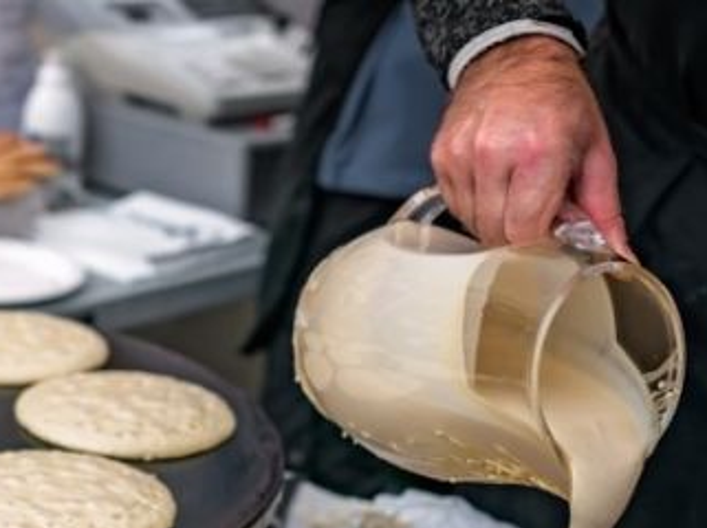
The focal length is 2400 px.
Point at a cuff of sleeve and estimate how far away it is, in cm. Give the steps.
Location: (503, 38)
Edges: (448, 64), (571, 31)
Apparent size = sqrt((571 - 448)^2 + (64 - 31)^2) = 127 px
Actual size ≈ 6.8 cm
Depth = focal length * actual size / apparent size = 2400 * 6.8 / 127 = 128.5 cm
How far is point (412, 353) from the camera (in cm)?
115.6
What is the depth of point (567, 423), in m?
1.16
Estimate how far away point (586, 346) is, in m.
1.18
